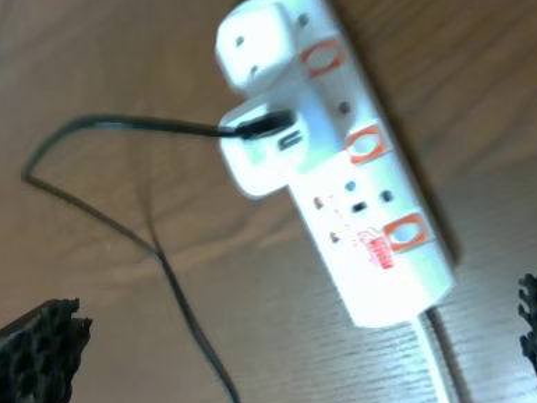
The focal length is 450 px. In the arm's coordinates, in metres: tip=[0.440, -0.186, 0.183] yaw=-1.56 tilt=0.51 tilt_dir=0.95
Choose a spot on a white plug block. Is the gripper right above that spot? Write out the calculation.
White plug block: pixel (387, 274)
Spot straight below the gripper: (419, 174)
Offset right in the picture ≈ -0.013 m
Offset up in the picture ≈ -0.056 m
Picture right, in the arm's axes = (cos(yaw), sin(yaw)) = (cos(-1.56), sin(-1.56)) = (0.011, -1.000)
Picture up, in the arm's axes = (-sin(yaw), cos(yaw)) = (1.000, 0.011)
Move = offset right * picture right + offset up * picture up = -0.013 * (0.011, -1.000) + (-0.056) * (1.000, 0.011) = (-0.056, 0.012) m
Goal = tip + move = (0.440, -0.186) + (-0.056, 0.012) = (0.384, -0.174) m
Distance to move = sqrt((-0.056)^2 + 0.012^2) = 0.057 m
Lined up (within 0.02 m)? 0.057 >= 0.02, so no
